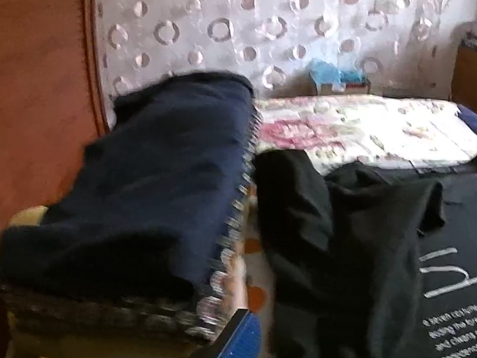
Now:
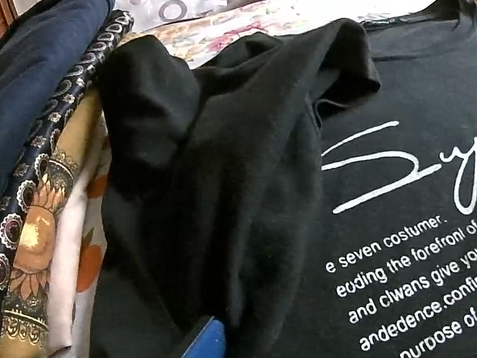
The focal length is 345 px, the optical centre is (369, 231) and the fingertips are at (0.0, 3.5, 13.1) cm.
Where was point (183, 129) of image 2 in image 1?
[330, 228]
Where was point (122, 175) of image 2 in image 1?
[283, 246]
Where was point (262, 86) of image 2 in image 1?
[392, 218]
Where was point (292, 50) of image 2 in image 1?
[408, 196]
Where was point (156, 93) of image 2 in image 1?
[311, 197]
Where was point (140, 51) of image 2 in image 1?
[298, 162]
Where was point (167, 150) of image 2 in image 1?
[322, 239]
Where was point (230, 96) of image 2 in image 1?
[366, 215]
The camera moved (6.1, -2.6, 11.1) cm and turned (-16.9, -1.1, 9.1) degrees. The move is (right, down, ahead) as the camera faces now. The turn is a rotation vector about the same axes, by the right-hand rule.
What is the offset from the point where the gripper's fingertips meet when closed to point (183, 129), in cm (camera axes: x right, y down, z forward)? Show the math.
Match in image 1: (330, 228)
Lens distortion: too large to triangulate
Estimated depth ≈ 14.9 cm
Right of the camera ≈ -9.3 cm
Down from the camera ≈ -5.1 cm
From the fingertips = (right, down, depth) - fingertips = (-9.3, -5.1, 14.9) - (0.0, 3.5, 13.1) = (-9.3, -8.6, 1.8) cm
Would the fingertips close on that exact spot? no
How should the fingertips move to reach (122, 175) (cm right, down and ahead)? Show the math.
Match in image 1: (283, 246)
Lens distortion: too large to triangulate
Estimated depth ≈ 14.1 cm
Right of the camera ≈ -12.6 cm
Down from the camera ≈ -2.8 cm
From the fingertips = (right, down, depth) - fingertips = (-12.6, -2.8, 14.1) - (0.0, 3.5, 13.1) = (-12.6, -6.3, 1.0) cm
Would the fingertips close on that exact spot? no
